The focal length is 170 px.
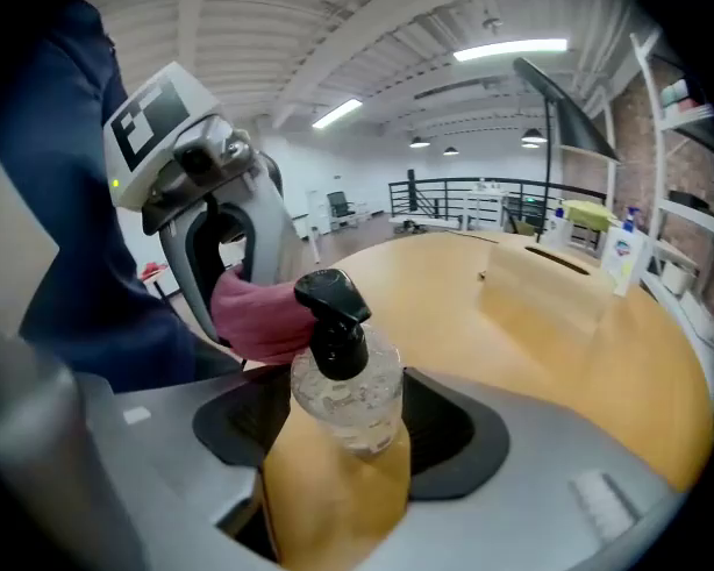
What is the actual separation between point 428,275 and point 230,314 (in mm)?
393

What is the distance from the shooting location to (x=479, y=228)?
97.59 inches

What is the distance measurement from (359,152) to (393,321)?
16.423 ft

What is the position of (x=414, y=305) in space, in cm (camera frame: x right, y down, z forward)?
(10.5, 3.6, 31.2)

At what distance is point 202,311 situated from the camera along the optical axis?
0.289 ft

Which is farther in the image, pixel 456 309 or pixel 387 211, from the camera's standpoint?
pixel 387 211

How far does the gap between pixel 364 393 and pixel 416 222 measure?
11.092 ft

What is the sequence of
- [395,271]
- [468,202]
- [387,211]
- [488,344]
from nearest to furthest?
[488,344], [395,271], [468,202], [387,211]

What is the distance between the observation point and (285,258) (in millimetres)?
97

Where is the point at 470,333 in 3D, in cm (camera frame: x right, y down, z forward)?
(16.7, 7.0, 23.1)

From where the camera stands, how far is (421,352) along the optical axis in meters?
0.223

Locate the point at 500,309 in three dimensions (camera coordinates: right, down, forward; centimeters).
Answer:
(24.4, 4.2, 25.3)

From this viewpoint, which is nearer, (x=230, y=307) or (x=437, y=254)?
(x=230, y=307)

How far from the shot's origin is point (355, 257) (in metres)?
0.552

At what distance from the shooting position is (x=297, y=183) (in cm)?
341.1

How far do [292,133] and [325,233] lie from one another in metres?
2.437

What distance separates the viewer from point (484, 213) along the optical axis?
95.56 inches

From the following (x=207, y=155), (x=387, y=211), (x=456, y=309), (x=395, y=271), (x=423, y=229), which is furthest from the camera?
(x=387, y=211)

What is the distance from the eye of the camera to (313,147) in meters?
3.315

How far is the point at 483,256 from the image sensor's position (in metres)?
0.424

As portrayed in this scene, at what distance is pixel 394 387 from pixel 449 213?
12.587 ft

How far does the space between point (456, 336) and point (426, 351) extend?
0.054m

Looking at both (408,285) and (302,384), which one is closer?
(302,384)
